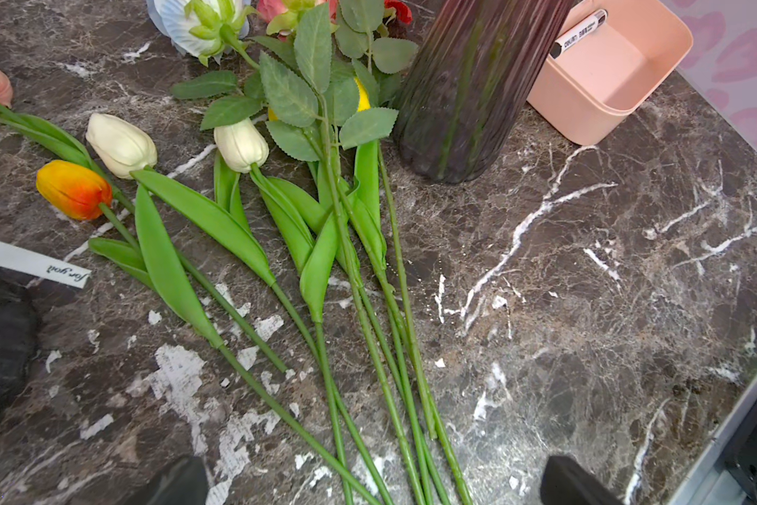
Input: A tray lid slides in from the camera's right side. Which is hidden first: the orange tulip at x=70, y=185 or the slim leaf at x=215, y=82?
A: the slim leaf B: the orange tulip
Output: A
Input: A sideways reach starts at the slim leaf at x=215, y=82 and ends at the orange tulip at x=70, y=185. Which image direction is that, right or left?
A: left B: right
Output: A
